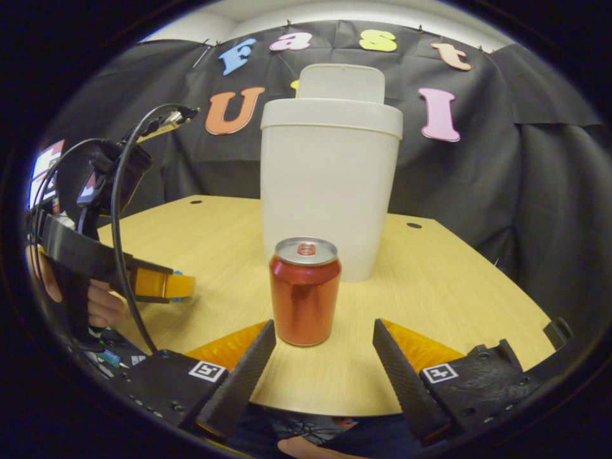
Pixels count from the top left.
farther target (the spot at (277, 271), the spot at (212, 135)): The spot at (212, 135).
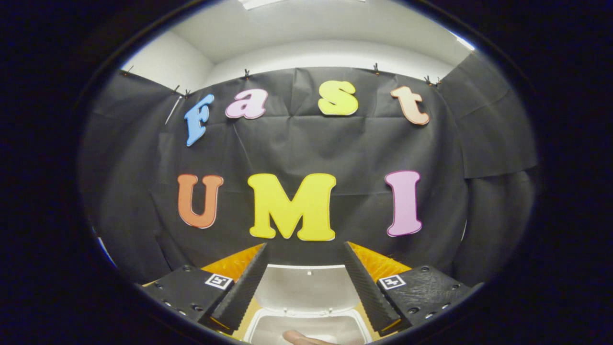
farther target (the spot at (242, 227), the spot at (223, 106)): The spot at (223, 106).
